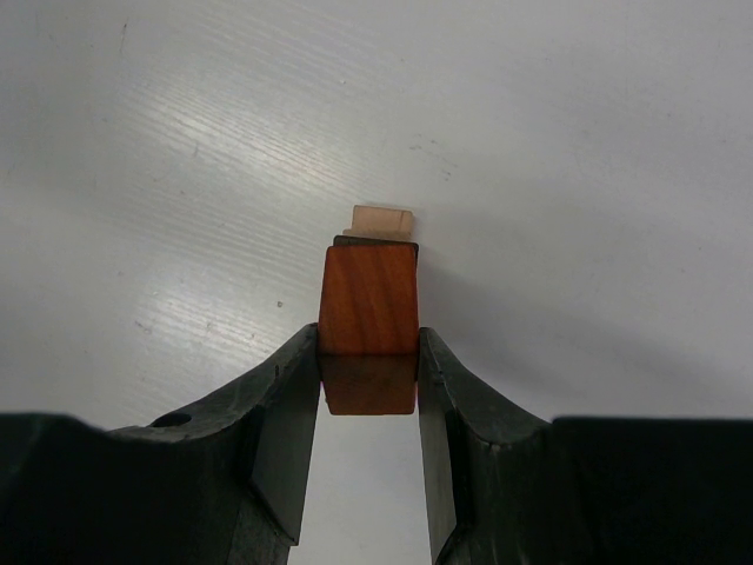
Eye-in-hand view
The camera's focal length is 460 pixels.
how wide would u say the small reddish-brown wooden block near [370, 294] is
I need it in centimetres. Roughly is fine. 3
